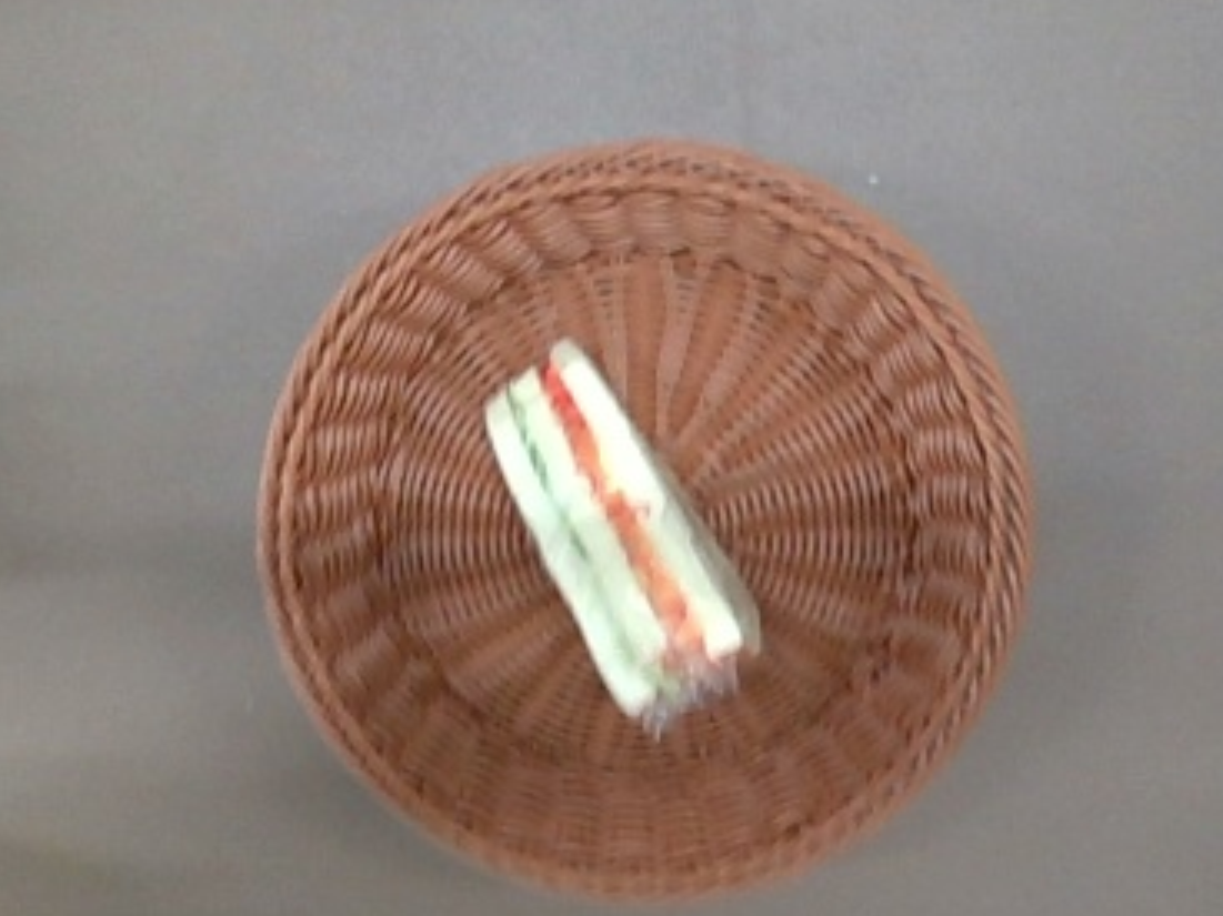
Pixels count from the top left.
Return the name of the smaller real object: the basket at (x=914, y=391) or the sandwich.
A) the basket
B) the sandwich
Answer:
B
Is the sandwich on the right-hand or left-hand side of the basket at (x=914, y=391) in this picture?
A) right
B) left
Answer:
B
Which direction on screen, down or up, brings the sandwich to the basket at (x=914, y=391)?
A) up
B) down
Answer:
A
